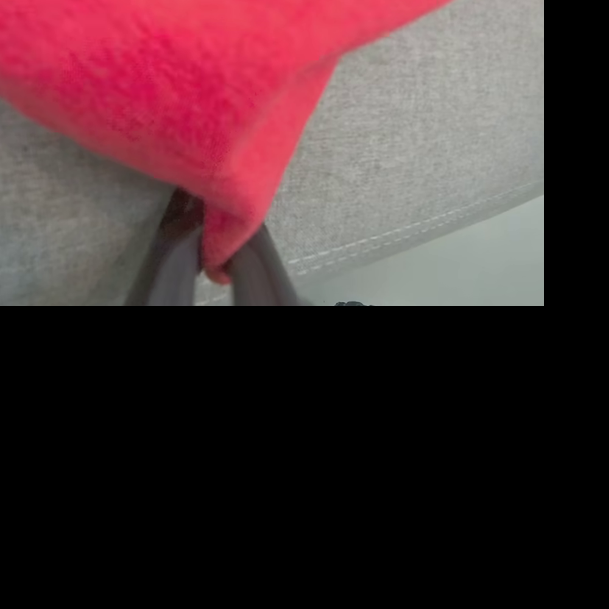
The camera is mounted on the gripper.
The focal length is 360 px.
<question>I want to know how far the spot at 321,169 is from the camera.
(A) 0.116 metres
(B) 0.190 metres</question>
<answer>(A)</answer>
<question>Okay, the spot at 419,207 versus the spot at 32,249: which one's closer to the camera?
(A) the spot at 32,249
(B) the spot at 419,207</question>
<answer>(A)</answer>
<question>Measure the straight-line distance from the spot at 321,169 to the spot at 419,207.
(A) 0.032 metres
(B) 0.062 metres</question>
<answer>(B)</answer>
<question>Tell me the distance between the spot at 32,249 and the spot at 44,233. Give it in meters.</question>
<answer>0.004 metres</answer>
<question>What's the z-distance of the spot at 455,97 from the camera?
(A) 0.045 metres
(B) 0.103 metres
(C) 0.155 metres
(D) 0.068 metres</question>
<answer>(C)</answer>
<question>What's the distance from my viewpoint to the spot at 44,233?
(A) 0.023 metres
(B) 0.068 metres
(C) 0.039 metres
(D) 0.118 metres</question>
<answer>(B)</answer>
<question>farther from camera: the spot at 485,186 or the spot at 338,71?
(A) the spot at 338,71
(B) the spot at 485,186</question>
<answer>(B)</answer>
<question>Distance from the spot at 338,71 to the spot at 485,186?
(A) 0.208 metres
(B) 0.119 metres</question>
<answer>(B)</answer>
